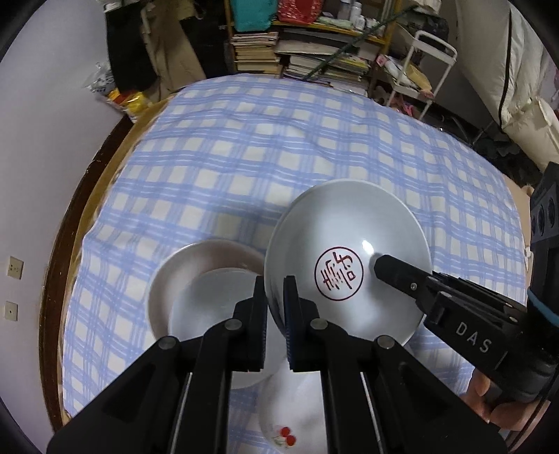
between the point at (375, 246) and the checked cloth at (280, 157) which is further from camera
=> checked cloth at (280, 157)
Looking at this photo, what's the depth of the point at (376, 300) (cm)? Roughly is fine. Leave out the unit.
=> 15
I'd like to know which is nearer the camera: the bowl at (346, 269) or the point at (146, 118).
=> bowl at (346, 269)
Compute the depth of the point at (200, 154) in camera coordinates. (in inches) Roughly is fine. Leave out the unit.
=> 11
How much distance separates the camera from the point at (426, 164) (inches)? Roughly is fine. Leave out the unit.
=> 12
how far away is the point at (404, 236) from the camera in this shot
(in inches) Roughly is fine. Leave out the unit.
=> 5
